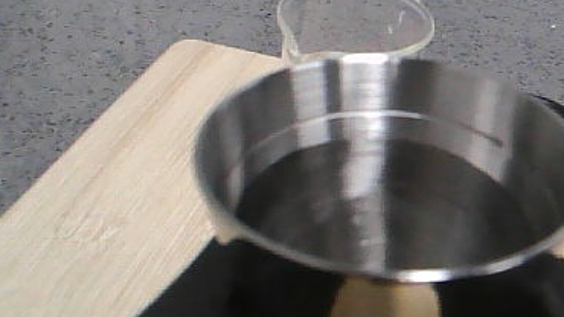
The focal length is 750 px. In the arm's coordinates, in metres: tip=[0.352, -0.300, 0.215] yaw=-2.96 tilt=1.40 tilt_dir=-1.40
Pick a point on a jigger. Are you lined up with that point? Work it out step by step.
Jigger: pixel (397, 172)
Spot straight below the gripper: (379, 262)
Error right in the picture: about 0.002 m
Error up in the picture: about 0.004 m
Picture right, in the arm's axes = (cos(yaw), sin(yaw)) = (cos(-2.96), sin(-2.96)) = (-0.984, -0.181)
Picture up, in the arm's axes = (-sin(yaw), cos(yaw)) = (0.181, -0.984)
Move = error right * picture right + error up * picture up = 0.002 * (-0.984, -0.181) + 0.004 * (0.181, -0.984) = (-0.001, -0.004) m
Target = tip + move = (0.352, -0.300) + (-0.001, -0.004) = (0.351, -0.304) m
Length of the move = sqrt((-0.001)^2 + (-0.004)^2) = 0.004 m
Lined up (within 0.02 m)? 0.004 < 0.02, so yes
